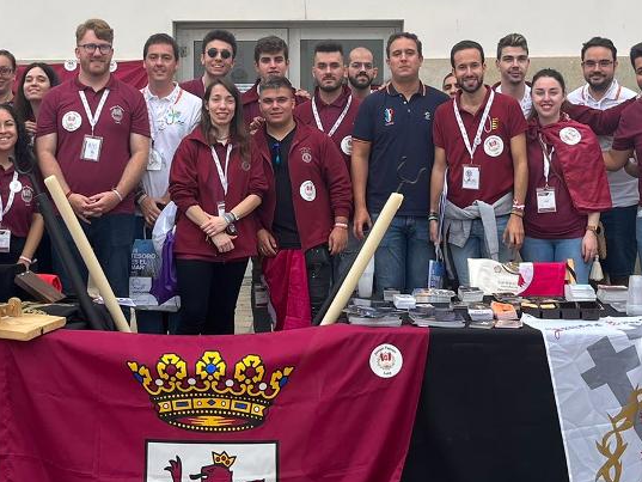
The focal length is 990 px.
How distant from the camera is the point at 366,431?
11.0 feet

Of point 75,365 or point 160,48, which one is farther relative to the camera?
point 160,48

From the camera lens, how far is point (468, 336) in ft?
11.1

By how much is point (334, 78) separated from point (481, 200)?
102cm

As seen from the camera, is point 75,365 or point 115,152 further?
point 115,152

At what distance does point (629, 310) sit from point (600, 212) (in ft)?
5.58

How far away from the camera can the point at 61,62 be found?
835 cm

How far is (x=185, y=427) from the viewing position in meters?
3.28

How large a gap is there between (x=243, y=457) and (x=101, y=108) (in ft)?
8.33

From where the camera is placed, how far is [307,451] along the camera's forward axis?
3.32 meters

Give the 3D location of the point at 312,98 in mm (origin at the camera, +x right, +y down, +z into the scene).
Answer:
(-50, -827, 5682)

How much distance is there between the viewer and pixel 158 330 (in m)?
5.05

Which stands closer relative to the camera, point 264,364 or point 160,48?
point 264,364

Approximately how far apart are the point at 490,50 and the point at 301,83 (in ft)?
5.44

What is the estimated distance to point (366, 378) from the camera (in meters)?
3.33

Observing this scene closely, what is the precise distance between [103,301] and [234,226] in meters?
0.98

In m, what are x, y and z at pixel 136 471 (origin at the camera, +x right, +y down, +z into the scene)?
(-0.61, 0.76, 3.29)

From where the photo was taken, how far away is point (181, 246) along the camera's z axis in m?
4.64

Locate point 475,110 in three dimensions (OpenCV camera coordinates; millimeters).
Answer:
(810, -689, 5196)

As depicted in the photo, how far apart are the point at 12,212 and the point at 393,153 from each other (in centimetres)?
198

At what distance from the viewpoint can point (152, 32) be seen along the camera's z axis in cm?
855
